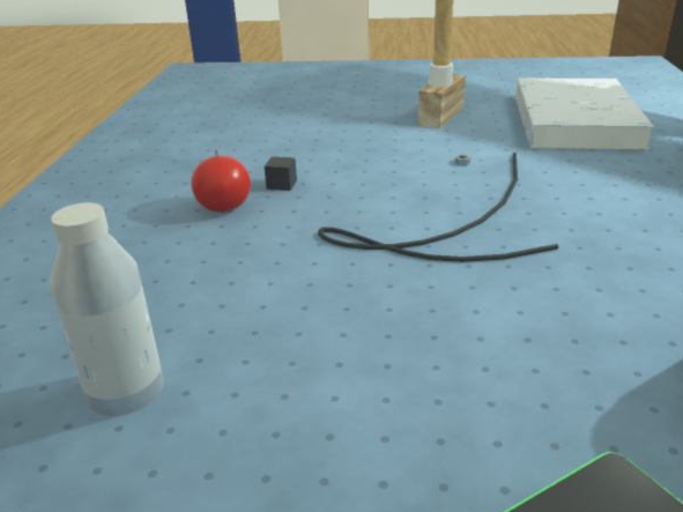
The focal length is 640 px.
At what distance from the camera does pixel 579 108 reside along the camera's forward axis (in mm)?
850

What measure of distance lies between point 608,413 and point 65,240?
35.8 cm

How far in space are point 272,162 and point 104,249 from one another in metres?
0.363

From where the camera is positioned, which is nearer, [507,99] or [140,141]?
[140,141]

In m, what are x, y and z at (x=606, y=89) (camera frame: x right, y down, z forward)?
(0.375, -0.236, 0.914)

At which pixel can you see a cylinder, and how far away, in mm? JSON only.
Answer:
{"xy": [443, 29], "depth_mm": 857}

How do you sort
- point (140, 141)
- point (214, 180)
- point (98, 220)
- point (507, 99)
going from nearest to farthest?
point (98, 220) < point (214, 180) < point (140, 141) < point (507, 99)

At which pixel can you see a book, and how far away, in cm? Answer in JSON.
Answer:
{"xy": [580, 114], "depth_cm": 82.7}

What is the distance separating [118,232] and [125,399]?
273 mm

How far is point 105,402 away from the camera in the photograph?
42.8 centimetres

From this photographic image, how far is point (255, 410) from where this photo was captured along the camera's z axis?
434 millimetres

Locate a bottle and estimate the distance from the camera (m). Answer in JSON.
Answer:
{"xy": [103, 313], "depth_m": 0.393}

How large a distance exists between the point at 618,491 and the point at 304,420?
192mm

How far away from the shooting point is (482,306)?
528 millimetres

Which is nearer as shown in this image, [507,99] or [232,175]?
[232,175]

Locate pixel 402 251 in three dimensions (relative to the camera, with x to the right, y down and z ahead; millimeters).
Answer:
(57, -4, 600)

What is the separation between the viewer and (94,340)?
0.401 meters

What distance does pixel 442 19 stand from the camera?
851 millimetres

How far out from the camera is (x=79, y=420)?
17.00 inches

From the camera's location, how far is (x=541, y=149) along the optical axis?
0.812 m
